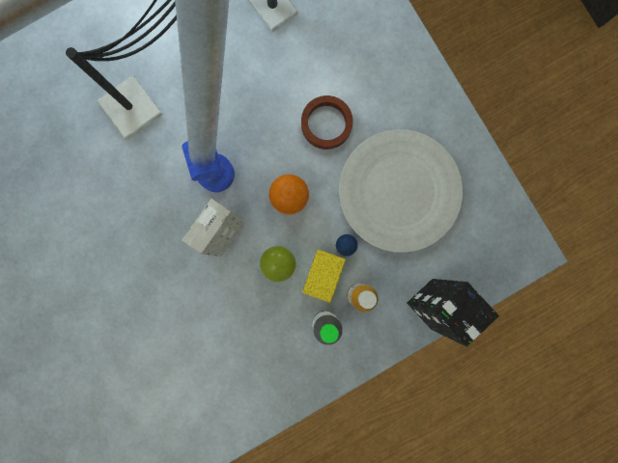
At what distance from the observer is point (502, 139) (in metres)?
1.912

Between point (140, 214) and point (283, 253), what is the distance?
0.302 meters

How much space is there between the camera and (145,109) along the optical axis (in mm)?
948

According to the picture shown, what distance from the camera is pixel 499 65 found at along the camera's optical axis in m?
1.934

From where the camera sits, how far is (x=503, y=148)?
1.909 m

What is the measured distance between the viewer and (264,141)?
3.158 ft

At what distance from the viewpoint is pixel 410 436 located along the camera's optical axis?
71.66 inches

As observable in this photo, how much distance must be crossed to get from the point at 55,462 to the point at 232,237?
54.9 cm

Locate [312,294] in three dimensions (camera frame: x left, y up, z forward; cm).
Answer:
(-0.7, -12.1, 91.0)

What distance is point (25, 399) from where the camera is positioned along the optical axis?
3.011 ft

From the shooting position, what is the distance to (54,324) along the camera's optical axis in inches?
36.58

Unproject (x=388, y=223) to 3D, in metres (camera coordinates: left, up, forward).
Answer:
(-0.158, 0.016, 0.950)

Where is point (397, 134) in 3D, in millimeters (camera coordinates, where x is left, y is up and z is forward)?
(-176, 192, 952)

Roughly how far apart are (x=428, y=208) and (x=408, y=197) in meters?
0.045

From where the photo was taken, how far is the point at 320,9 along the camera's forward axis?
0.984 metres

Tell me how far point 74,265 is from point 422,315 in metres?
0.680
